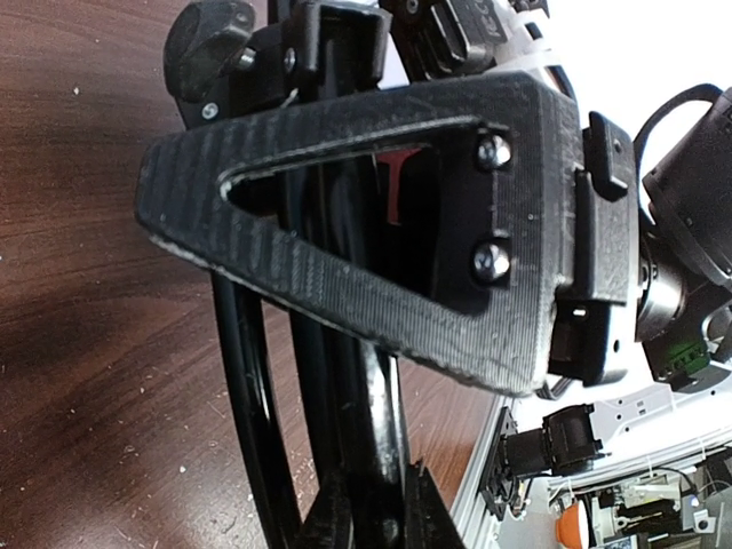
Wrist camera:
1. Looking at this photo, is pixel <307, 253> or pixel <220, 81> farther from where the picture was taken?
Pixel <220, 81>.
2. Measured from the camera, is pixel <184, 476> farther than pixel <572, 498>? (yes/no)
No.
3. Pixel <711, 243> closer than 50 mm to the lens? (yes/no)
No.
4. What's the distance from my viewpoint to pixel <263, 65>? A rough figure will do.
82 mm.
5. Along the viewing direction, how far away is pixel <308, 492>? A rough figure will do.
205 mm.
